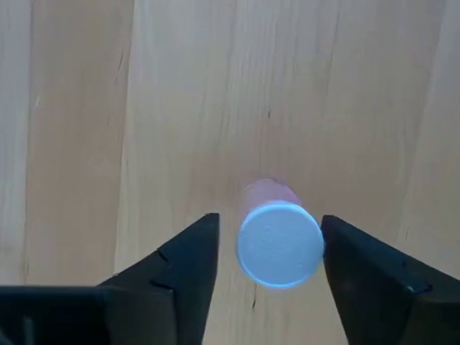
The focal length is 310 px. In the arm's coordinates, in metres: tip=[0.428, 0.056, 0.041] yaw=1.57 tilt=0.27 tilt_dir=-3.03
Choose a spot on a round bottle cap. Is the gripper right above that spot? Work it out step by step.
Round bottle cap: pixel (280, 243)
Where the gripper would land: (272, 229)
Error right in the picture ~ 0.001 m
Error up in the picture ~ -0.001 m
Picture right, in the arm's axes = (cos(yaw), sin(yaw)) = (cos(1.57), sin(1.57)) = (0.001, 1.000)
Picture up, in the arm's axes = (-sin(yaw), cos(yaw)) = (-1.000, 0.001)
Move = error right * picture right + error up * picture up = 0.001 * (0.001, 1.000) + (-0.001) * (-1.000, 0.001) = (0.001, 0.001) m
New position = tip + move = (0.428, 0.056) + (0.001, 0.001) = (0.429, 0.057) m
Length of the move = sqrt(0.001**2 + 0.001**2) = 0.001 m
Lined up (within 0.02 m)? 0.001 < 0.02, so yes
